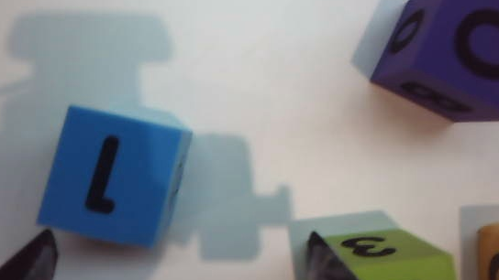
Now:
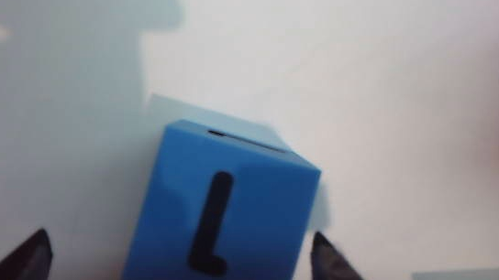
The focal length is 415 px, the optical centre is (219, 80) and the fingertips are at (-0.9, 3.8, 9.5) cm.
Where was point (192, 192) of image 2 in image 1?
[89, 153]
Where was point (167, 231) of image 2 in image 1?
[70, 183]
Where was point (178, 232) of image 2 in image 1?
[78, 184]
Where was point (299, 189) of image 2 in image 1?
[168, 143]
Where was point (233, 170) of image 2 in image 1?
[119, 134]
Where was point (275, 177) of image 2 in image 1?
[150, 136]
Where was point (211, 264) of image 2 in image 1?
[102, 205]
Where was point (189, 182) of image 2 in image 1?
[86, 146]
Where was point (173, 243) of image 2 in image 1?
[74, 192]
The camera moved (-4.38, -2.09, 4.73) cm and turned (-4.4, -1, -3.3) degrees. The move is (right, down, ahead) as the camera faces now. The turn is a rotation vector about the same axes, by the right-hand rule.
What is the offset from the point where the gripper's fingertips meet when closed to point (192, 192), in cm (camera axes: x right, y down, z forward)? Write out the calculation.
Same point in image 1: (89, 153)
Lens distortion: small
Corrected for the turn = (89, 153) rotated by (4.4, 1, 3.3) degrees = (95, 113)
Parallax in x = 95 - 192 = -97 px
Pixels from centre = 95 - 219 = -124 px
Depth = (focal length * move right - pixels from centre * move ahead) / parallax = (415 * (-4.38) - (-124) * 4.73) / (-97) = (-1817.7 - (-586.52)) / (-97) = -1231.18 / (-97) = 12.7 cm
Right of the camera = (x - centre x) * depth / focal length = (192 - 219) * 12.7 / 415 = -0.8 cm
Down from the camera = (y - centre y) * depth / focal length = (192 - 80) * 12.7 / 415 = 3.4 cm
From the fingertips = (right, down, depth) - fingertips = (-0.8, 3.4, 12.7) - (-0.9, 3.8, 9.5) = (0.1, -0.4, 3.2) cm
Is that point where the fingertips would close? no
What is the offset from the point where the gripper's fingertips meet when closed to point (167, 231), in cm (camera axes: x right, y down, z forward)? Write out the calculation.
Same point in image 1: (70, 183)
Lens distortion: small
Corrected for the turn = (70, 183) rotated by (4.4, 1, 3.3) degrees = (76, 141)
Parallax in x = 76 - 167 = -91 px
Pixels from centre = 76 - 219 = -143 px
Depth = (focal length * move right - pixels from centre * move ahead) / parallax = (415 * (-4.38) - (-143) * 4.73) / (-91) = (-1817.7 - (-676.39)) / (-91) = -1141.31 / (-91) = 12.5 cm
Right of the camera = (x - centre x) * depth / focal length = (167 - 219) * 12.5 / 415 = -1.6 cm
Down from the camera = (y - centre y) * depth / focal length = (231 - 80) * 12.5 / 415 = 4.5 cm
From the fingertips = (right, down, depth) - fingertips = (-1.6, 4.5, 12.5) - (-0.9, 3.8, 9.5) = (-0.7, 0.7, 3.0) cm
Is that point where the fingertips would close? no
